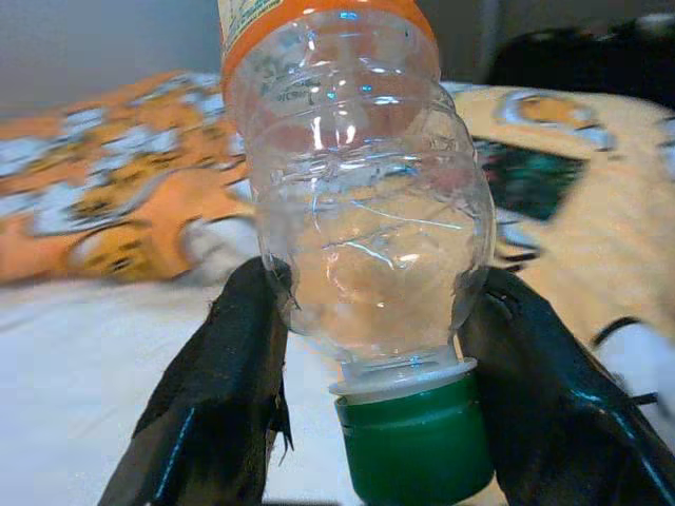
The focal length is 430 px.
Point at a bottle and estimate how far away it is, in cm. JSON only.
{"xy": [371, 194], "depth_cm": 8.5}
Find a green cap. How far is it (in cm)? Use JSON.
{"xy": [418, 445], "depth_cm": 7.2}
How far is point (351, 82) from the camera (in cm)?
9.2
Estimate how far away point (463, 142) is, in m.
0.093
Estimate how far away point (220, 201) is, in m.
0.424
